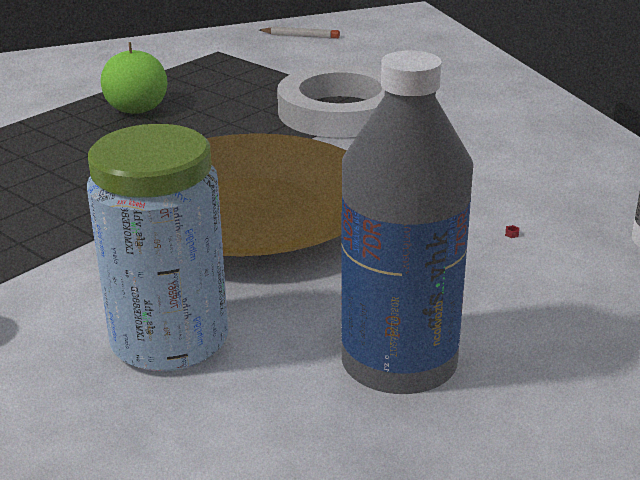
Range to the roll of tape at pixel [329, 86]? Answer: 92.8 centimetres
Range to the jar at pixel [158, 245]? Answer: 52.2 centimetres
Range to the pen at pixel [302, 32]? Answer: 108.5 centimetres
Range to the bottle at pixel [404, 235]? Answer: 50.0 centimetres
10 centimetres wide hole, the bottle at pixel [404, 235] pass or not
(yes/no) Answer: Yes
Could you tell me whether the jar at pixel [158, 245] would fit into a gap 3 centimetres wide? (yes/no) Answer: No
